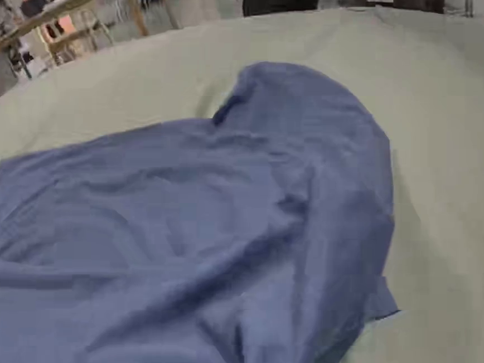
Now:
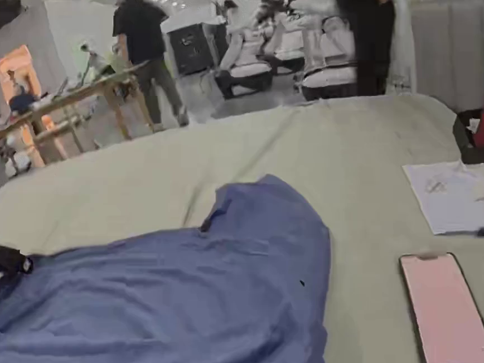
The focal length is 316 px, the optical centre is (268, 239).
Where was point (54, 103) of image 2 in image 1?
[68, 3]
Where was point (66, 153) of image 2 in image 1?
[79, 55]
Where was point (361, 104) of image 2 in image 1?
[429, 21]
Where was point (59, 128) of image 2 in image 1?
[76, 32]
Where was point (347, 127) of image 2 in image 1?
[417, 41]
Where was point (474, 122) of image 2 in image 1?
out of view
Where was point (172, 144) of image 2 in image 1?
[193, 38]
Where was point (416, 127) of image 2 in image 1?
out of view
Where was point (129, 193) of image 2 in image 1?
[128, 93]
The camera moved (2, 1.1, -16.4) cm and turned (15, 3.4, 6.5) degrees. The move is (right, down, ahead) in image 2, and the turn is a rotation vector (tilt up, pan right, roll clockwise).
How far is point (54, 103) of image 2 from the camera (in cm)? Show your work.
Match in image 1: (68, 3)
Lens distortion: too large to triangulate
Estimated depth ≈ 171.8 cm
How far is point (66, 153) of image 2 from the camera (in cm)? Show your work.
Match in image 1: (79, 55)
Lens distortion: too large to triangulate
Estimated depth ≈ 331.0 cm
